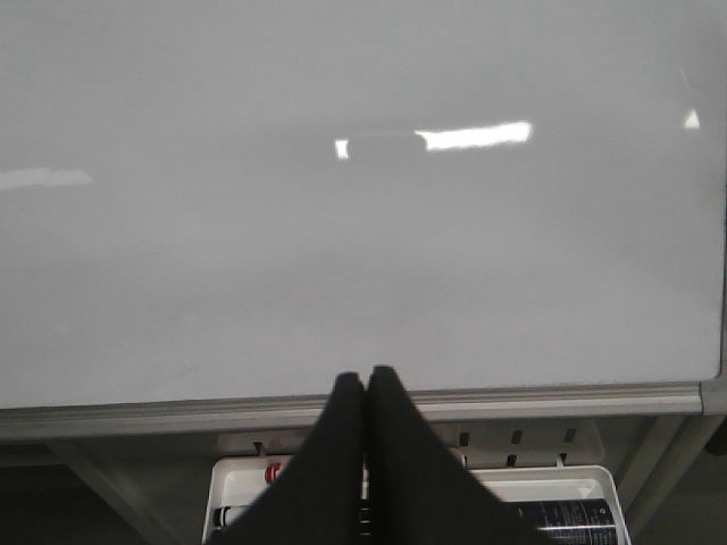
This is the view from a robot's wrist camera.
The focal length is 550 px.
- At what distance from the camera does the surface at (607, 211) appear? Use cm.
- 29.0cm
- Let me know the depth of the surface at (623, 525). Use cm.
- 42.6cm
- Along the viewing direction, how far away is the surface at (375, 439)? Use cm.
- 9.0cm
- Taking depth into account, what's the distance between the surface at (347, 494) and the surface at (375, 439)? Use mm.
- 19mm
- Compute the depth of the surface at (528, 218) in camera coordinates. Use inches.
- 11.5in
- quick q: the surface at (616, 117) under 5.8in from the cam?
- no
